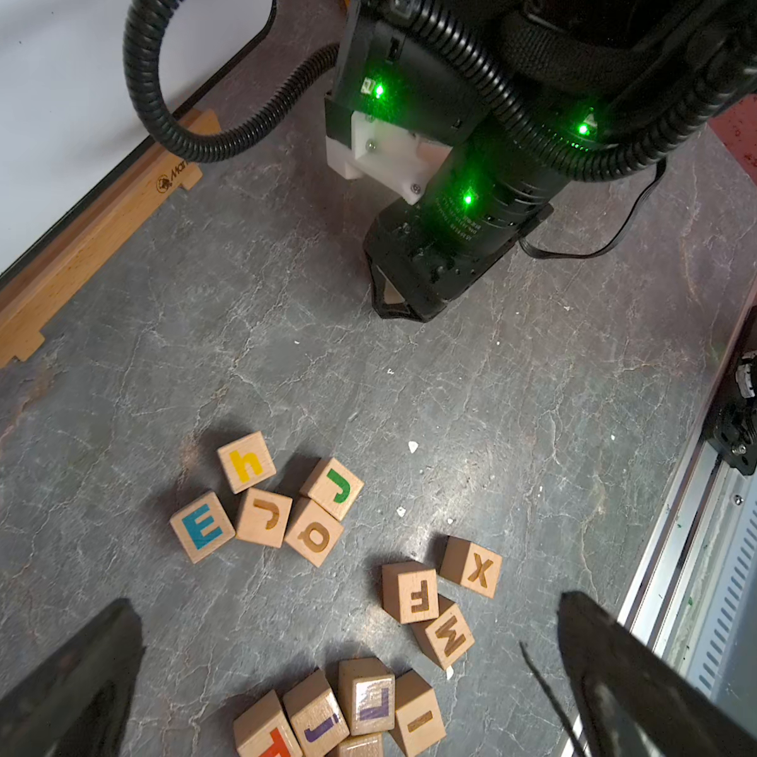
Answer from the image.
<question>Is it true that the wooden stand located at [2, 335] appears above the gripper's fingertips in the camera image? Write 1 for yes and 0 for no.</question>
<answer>1.</answer>
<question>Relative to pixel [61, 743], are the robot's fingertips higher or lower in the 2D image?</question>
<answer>Higher.</answer>
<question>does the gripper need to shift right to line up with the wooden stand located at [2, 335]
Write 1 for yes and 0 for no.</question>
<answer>0</answer>
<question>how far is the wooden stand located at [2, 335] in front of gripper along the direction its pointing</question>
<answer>142 millimetres.</answer>
